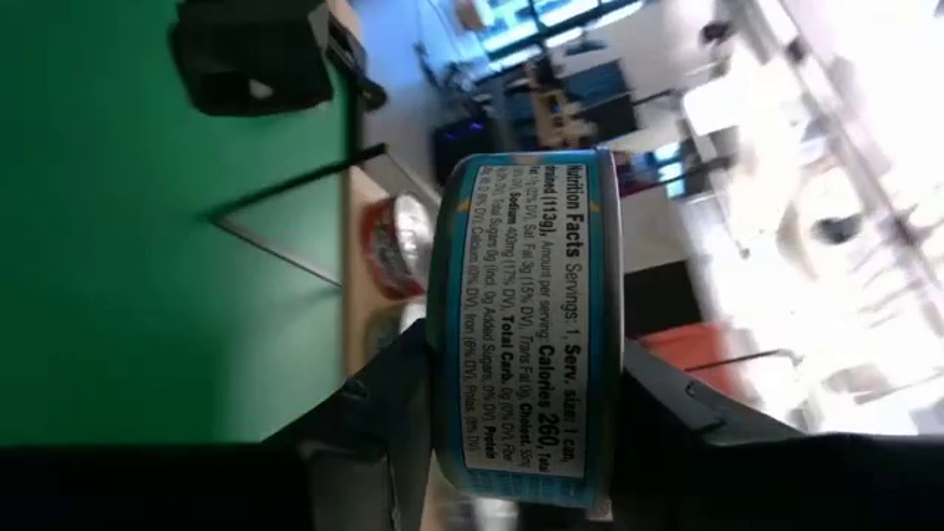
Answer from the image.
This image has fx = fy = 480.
The span of the blue-labelled can from edge to edge is 1.3in.
In the real world, the longest dimension of the blue-labelled can is about 2.7in.
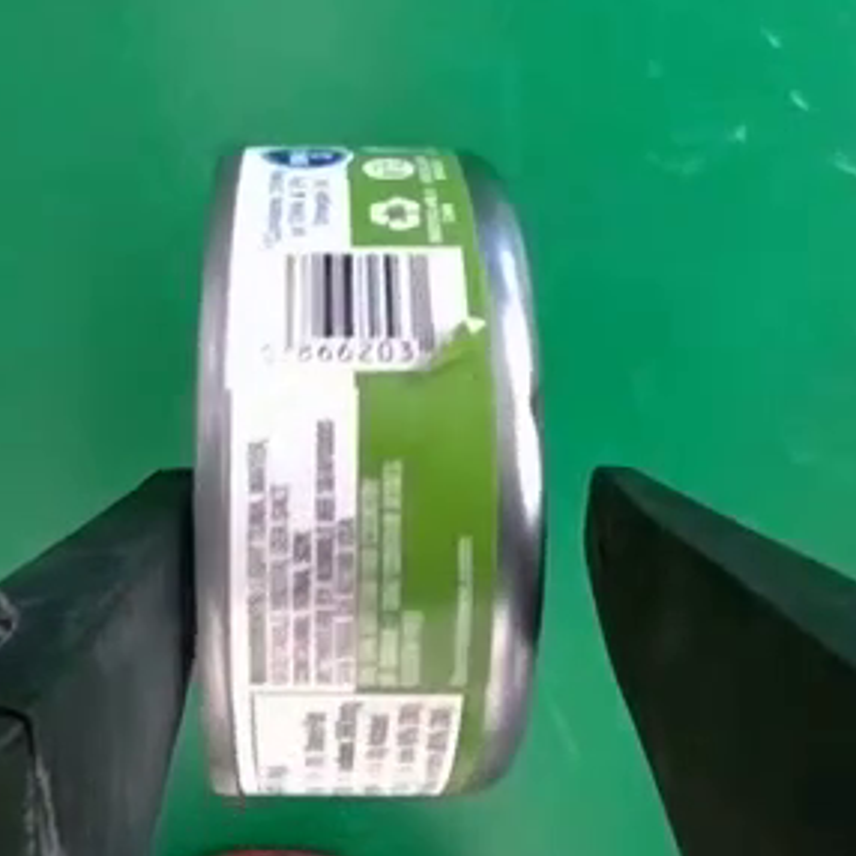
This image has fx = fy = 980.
The span of the green-labelled can from edge to edge is 1.3in.
In the real world, the longest dimension of the green-labelled can is about 2.7in.
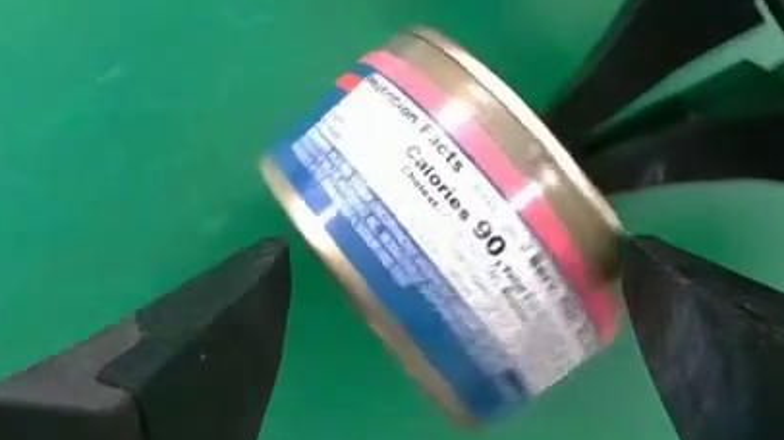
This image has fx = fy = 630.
The span of the can from edge to edge is 1.7in.
In the real world, the longest dimension of the can is about 2.7in.
